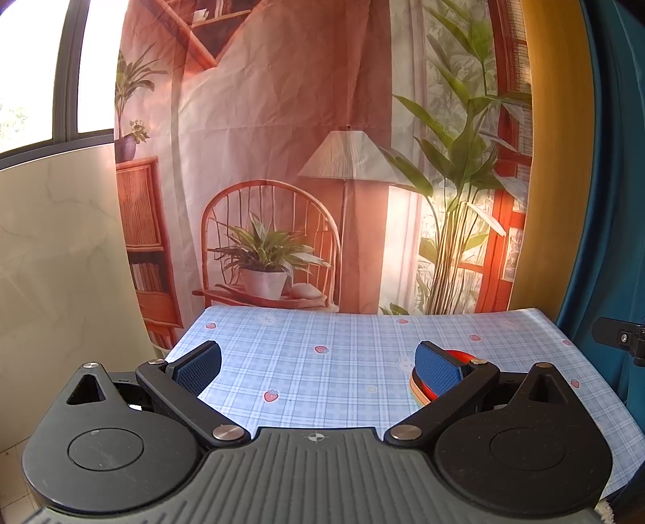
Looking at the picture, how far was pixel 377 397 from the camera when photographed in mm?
476

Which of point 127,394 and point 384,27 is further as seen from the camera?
point 384,27

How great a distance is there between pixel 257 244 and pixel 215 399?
17.93 inches

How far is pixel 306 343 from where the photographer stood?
2.050 feet

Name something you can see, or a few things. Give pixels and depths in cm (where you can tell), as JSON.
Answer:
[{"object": "marble wall", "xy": [60, 261], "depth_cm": 78.0}, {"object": "red bowl", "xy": [460, 355]}]

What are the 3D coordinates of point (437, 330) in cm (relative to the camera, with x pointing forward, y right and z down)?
(66.0, 28.4, 13.7)

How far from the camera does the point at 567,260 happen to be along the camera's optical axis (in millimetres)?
709

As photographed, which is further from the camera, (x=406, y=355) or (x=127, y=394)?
(x=406, y=355)

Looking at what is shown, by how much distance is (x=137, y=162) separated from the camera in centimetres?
76.9

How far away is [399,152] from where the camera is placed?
26.10 inches

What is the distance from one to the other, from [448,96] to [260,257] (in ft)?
2.138

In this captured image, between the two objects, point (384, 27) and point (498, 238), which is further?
point (498, 238)

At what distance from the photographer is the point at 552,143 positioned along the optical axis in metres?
0.620

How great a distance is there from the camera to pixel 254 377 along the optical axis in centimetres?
52.3

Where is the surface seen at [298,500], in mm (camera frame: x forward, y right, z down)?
(41, -3, 39)

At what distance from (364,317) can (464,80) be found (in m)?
0.650

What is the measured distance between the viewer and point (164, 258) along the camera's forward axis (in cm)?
88.9

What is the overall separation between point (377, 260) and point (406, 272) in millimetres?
84
